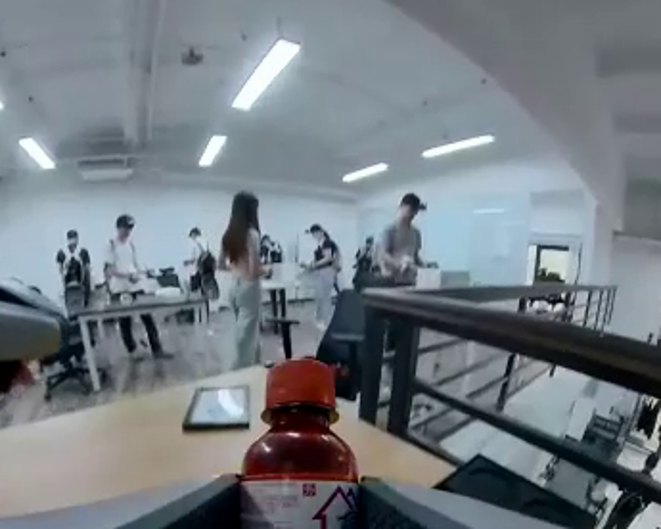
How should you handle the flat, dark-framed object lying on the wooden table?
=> Lift it gently by its edges and keep it level, without pressing on its light-colored face.
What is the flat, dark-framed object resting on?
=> It is resting on the light wooden tabletop.
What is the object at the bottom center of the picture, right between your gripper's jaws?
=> A reddish bottle with a red cap
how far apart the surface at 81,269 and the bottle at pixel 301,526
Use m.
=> About 4.84 m.
